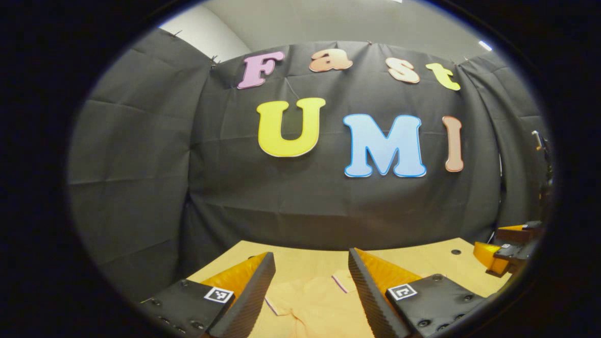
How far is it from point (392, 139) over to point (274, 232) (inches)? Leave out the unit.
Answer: 29
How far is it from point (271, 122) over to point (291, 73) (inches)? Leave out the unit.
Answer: 14
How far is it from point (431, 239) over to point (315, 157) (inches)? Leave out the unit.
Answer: 30
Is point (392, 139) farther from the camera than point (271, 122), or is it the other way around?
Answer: point (271, 122)
